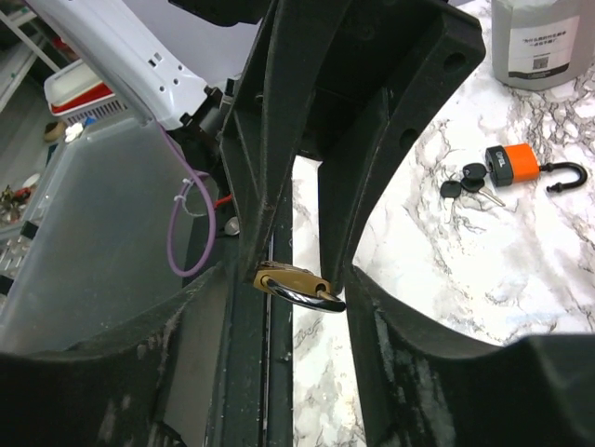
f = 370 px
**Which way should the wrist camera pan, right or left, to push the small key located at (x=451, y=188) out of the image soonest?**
left

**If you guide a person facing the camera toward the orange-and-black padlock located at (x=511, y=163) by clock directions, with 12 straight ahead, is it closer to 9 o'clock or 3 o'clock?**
9 o'clock

